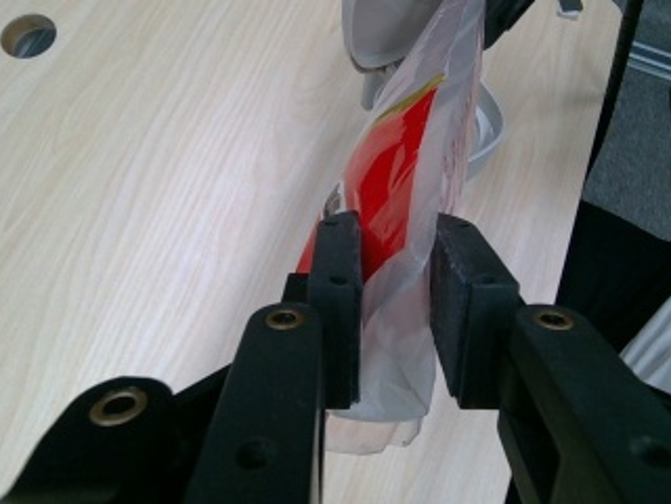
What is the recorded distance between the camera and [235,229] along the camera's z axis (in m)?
0.372

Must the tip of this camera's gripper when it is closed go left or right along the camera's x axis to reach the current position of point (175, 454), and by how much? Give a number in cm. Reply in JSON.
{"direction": "left", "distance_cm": 3.8}

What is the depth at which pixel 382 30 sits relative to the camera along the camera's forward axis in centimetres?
26.4

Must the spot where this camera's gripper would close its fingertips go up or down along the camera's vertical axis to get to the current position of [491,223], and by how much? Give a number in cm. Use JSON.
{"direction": "up", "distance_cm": 2.5}

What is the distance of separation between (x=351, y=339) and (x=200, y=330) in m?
0.286

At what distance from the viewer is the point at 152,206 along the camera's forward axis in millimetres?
380

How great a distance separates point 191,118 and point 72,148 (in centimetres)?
10.2

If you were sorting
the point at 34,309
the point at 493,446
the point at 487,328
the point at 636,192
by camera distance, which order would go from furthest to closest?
the point at 636,192 → the point at 34,309 → the point at 493,446 → the point at 487,328

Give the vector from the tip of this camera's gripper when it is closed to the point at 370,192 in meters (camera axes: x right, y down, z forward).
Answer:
(-0.007, -0.018, 0.014)

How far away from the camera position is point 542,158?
0.385 metres

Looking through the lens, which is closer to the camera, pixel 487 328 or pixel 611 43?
pixel 487 328

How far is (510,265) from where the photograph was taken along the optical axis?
357 mm

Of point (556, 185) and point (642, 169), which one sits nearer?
point (556, 185)

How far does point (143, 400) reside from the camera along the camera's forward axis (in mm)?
63

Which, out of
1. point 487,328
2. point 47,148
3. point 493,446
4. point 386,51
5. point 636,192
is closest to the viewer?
point 487,328

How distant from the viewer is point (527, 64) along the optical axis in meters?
0.415

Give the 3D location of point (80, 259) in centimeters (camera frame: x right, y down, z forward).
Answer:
(-19.9, 0.6, 36.8)

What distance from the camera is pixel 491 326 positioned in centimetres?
8.2

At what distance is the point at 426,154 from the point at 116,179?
0.347 meters

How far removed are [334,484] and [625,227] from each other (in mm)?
385

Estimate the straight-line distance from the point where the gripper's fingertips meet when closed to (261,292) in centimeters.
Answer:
25.8

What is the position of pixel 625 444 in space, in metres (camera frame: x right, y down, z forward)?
(0.033, 0.022, 0.050)

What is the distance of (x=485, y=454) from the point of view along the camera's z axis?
0.317 meters

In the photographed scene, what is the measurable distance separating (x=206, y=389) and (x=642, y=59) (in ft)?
4.788

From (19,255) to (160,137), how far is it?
143 mm

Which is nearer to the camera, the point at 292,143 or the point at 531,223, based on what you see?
the point at 531,223

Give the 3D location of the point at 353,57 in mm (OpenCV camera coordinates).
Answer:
(11, -115, 270)
